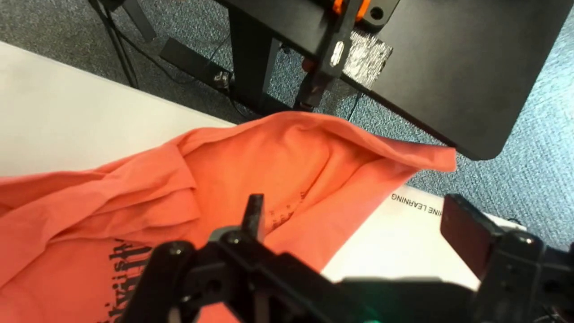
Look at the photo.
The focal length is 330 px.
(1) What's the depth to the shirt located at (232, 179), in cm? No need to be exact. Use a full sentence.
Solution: The camera is separated from the shirt located at (232, 179) by 34cm.
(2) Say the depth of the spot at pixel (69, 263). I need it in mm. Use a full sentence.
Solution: From the lens, the spot at pixel (69, 263) is about 317mm away.
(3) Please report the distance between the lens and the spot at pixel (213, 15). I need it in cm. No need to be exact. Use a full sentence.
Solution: The estimated depth of the spot at pixel (213, 15) from the camera is 112cm.
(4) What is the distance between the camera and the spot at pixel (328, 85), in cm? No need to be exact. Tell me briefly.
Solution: The spot at pixel (328, 85) sits 27cm from the camera.
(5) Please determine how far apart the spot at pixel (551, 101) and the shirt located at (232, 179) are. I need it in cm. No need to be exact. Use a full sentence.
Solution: The segment joining the spot at pixel (551, 101) and the shirt located at (232, 179) has a length of 138cm.
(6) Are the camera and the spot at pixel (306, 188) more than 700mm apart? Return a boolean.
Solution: False
